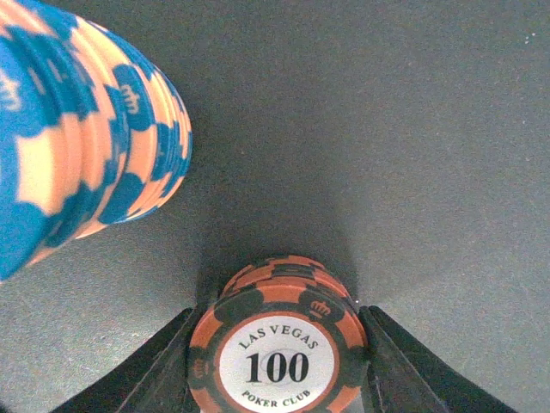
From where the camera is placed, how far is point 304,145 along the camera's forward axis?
9.0 cm

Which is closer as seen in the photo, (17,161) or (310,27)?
(17,161)

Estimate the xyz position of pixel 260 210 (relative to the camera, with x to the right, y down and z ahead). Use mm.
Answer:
(-3, 1, 93)

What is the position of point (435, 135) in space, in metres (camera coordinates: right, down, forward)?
(0.045, -0.020, 0.092)

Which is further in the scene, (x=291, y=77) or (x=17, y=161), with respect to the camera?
(x=291, y=77)

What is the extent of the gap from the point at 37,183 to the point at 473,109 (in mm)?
101

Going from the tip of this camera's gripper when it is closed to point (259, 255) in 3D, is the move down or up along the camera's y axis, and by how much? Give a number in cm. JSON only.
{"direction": "up", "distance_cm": 2.0}

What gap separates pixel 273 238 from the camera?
9.5 cm

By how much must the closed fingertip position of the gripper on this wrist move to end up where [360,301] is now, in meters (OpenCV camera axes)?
(0.024, -0.005, 0.006)

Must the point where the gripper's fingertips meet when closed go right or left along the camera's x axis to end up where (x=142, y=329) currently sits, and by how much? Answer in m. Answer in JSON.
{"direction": "left", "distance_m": 0.041}

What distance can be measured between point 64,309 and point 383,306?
94 mm

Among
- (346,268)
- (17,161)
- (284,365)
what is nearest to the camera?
(17,161)

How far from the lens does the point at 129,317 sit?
0.097m

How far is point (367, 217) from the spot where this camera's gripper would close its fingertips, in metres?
0.039

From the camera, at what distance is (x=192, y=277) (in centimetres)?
9.6

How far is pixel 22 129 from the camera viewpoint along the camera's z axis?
0.120 ft

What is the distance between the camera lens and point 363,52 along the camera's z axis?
0.086 m

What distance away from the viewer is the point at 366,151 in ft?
0.300

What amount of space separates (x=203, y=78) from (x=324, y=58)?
0.031m

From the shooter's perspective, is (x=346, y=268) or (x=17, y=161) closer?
(x=17, y=161)

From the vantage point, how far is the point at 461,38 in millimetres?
87

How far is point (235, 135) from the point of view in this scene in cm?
8.8

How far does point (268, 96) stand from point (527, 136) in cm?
7.4

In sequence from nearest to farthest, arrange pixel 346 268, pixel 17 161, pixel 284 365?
pixel 17 161
pixel 284 365
pixel 346 268

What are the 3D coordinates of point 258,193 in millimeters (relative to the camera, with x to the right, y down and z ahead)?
(-4, -4, 92)

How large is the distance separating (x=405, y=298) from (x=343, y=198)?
3.8 cm

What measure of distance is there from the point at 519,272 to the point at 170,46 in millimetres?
120
